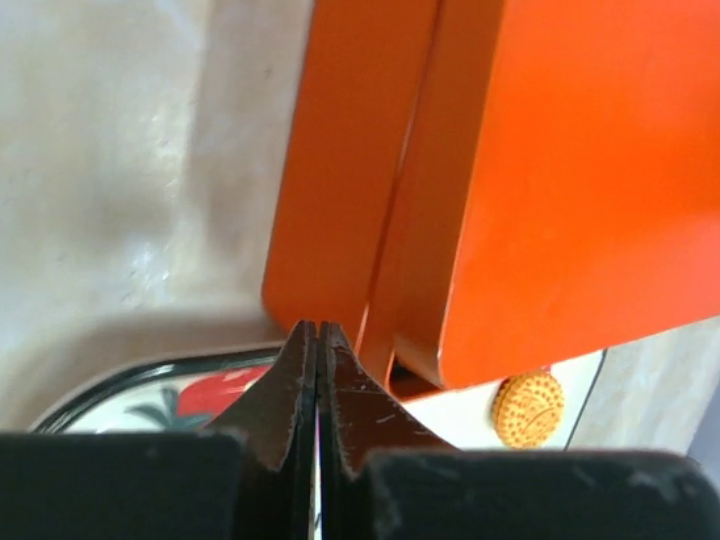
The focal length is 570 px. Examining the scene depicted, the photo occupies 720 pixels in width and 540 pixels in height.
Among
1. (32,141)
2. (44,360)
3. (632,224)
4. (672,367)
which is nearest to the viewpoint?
(32,141)

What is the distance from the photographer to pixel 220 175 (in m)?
0.17

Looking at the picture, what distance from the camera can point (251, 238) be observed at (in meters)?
0.19

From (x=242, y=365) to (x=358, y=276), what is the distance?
54 millimetres

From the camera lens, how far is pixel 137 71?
0.468ft

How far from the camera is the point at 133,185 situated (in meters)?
0.15

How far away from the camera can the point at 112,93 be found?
0.14 metres

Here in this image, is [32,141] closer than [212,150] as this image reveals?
Yes

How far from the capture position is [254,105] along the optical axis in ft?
0.55

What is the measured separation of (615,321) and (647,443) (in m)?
0.47

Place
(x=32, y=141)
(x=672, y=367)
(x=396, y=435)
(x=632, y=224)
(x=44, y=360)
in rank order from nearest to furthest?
(x=396, y=435), (x=32, y=141), (x=44, y=360), (x=632, y=224), (x=672, y=367)

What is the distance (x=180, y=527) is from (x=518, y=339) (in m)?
0.15

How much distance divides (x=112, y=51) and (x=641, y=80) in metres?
0.15

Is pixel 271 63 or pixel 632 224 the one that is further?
pixel 632 224

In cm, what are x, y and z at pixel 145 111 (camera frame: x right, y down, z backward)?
(-5.8, -4.3, -14.8)

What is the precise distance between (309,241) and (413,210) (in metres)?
0.04

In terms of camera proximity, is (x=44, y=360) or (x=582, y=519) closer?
(x=582, y=519)

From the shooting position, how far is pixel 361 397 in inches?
3.73

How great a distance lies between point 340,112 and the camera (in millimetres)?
162

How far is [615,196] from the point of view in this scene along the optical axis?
0.19 meters

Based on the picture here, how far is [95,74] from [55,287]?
0.189ft

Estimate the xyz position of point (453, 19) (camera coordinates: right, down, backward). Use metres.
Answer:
(0.022, -0.059, -0.134)

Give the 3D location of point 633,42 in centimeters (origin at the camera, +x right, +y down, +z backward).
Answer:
(7.9, -6.6, -16.8)
